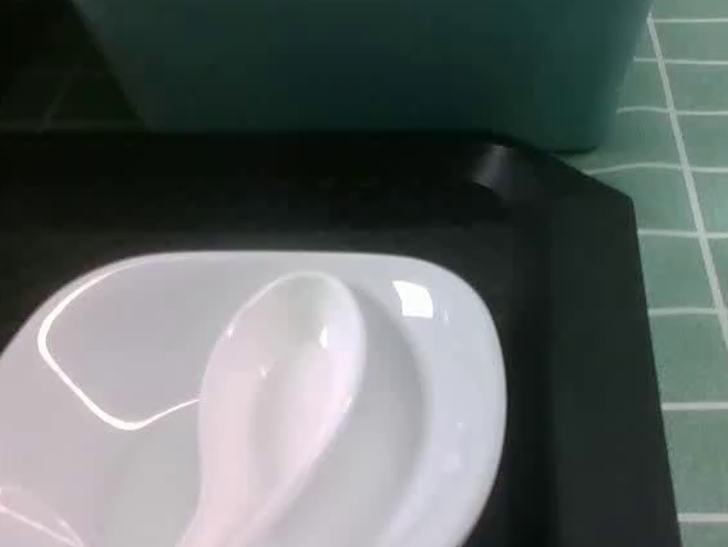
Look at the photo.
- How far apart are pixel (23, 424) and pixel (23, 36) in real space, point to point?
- about 22.8 centimetres
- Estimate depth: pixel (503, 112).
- about 41.0 centimetres
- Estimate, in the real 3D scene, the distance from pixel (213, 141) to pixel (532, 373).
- about 16.0 centimetres
